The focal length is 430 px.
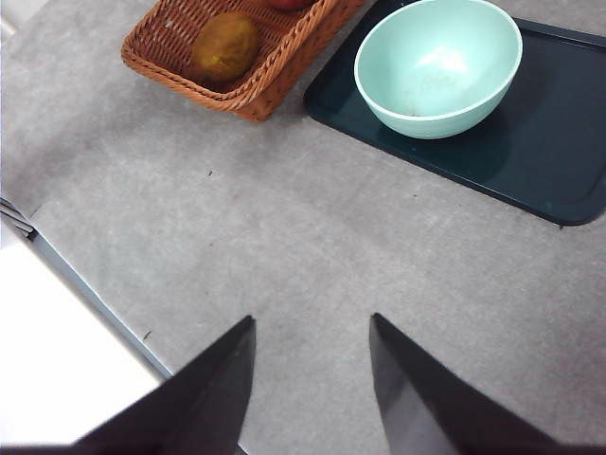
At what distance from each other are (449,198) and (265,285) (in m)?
0.160

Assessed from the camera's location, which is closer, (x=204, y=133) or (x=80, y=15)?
(x=204, y=133)

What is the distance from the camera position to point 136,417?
0.241 ft

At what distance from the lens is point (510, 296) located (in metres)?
0.288

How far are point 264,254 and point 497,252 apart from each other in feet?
0.588

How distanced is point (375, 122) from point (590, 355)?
0.237 meters

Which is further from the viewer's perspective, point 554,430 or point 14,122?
point 14,122

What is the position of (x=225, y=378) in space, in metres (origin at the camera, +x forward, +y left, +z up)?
(0.091, 0.018, -0.033)

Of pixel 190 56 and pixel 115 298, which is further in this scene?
pixel 190 56

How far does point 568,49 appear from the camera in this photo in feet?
1.157

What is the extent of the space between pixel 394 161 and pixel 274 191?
0.356ft

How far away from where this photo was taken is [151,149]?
453 millimetres

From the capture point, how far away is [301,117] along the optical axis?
412 millimetres

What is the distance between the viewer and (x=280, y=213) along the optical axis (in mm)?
370

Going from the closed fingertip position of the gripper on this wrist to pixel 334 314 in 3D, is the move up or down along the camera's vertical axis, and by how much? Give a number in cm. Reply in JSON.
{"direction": "down", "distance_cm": 3.6}

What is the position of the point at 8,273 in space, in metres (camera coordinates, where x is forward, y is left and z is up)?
(0.434, 0.306, -0.048)

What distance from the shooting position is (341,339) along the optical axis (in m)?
0.309

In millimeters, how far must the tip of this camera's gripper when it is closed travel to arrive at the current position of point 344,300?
201

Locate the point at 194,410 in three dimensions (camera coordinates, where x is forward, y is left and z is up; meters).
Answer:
(0.076, 0.021, -0.033)

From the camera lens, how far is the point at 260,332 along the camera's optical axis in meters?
0.329

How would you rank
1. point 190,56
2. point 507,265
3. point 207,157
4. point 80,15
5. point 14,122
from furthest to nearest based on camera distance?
point 80,15, point 14,122, point 190,56, point 207,157, point 507,265

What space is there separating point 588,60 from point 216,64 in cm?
32.2

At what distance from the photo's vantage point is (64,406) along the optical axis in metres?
0.349

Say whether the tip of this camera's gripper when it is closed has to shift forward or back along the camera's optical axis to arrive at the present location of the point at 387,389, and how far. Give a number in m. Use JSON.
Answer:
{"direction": "back", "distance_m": 0.022}

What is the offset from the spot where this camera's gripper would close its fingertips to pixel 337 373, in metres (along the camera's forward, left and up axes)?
(0.177, -0.018, -0.074)

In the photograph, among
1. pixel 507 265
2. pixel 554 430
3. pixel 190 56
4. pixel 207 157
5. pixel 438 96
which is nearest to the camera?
pixel 554 430

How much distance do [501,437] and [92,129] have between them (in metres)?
0.534
